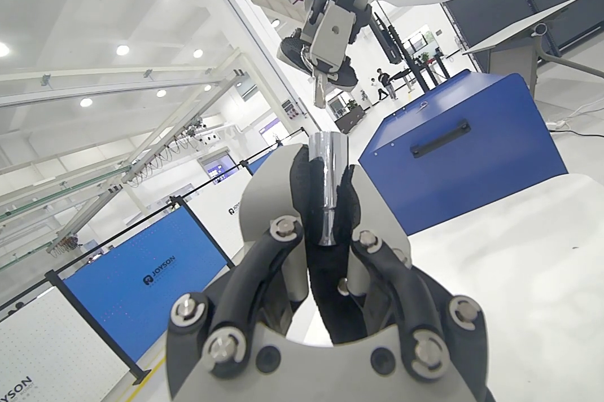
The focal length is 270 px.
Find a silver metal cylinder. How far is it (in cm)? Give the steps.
Position in the image: (327, 146)
Opposite edges: (328, 131), (328, 245)
Size in pixels = 245 - 131 = 114 px
Physical size ≈ 5.1 cm
Distance from the camera = focal length × physical size / size in pixels = 270 × 5.1 / 114 = 12.1 cm
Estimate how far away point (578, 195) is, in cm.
43.8
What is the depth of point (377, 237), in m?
0.09
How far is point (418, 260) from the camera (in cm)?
55.8
